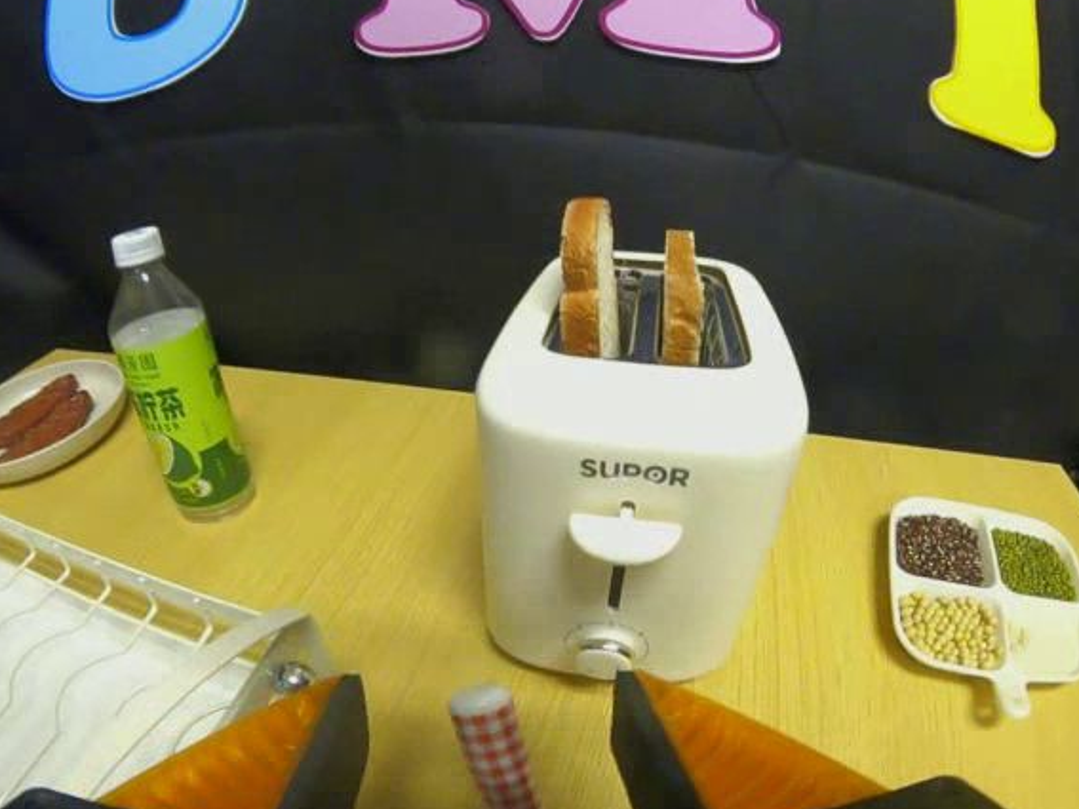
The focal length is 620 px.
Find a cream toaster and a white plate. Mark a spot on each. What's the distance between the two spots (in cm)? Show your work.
Cream toaster: pixel (638, 446), depth: about 18.8 cm
White plate: pixel (96, 375), depth: about 53.4 cm
Gap in the image plane: about 45.5 cm
Depth gap = 53.4 - 18.8 = 34.6 cm
Total distance = sqrt(gap in the image plane^2 + depth gap^2) = sqrt(45.5^2 + 34.6^2) = 57.2 cm
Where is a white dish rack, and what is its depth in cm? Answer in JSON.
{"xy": [96, 674], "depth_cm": 25.6}
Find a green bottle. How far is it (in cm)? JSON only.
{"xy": [155, 313], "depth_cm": 30.0}
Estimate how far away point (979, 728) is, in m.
0.21
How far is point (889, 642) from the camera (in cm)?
27.0
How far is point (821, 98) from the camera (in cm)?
37.7
